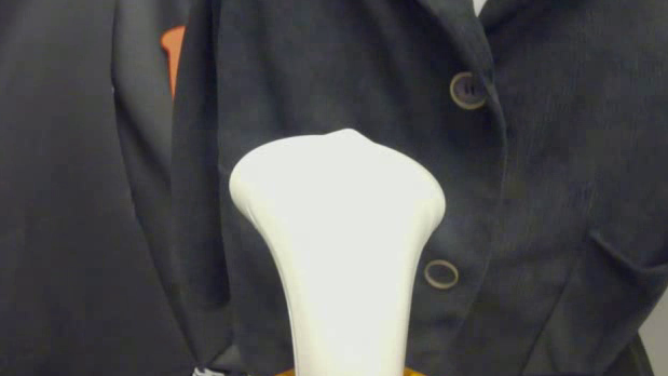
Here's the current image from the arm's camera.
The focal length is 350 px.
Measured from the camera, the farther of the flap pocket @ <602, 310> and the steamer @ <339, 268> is the flap pocket.
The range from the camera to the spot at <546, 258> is 15.8 centimeters.
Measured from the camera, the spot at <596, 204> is 14.6 centimeters away.
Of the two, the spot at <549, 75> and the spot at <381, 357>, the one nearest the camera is the spot at <381, 357>.
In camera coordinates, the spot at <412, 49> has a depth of 15.0 centimeters.
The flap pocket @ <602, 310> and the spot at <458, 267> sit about 11.3 centimeters from each other.
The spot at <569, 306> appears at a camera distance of 16.2 centimeters.
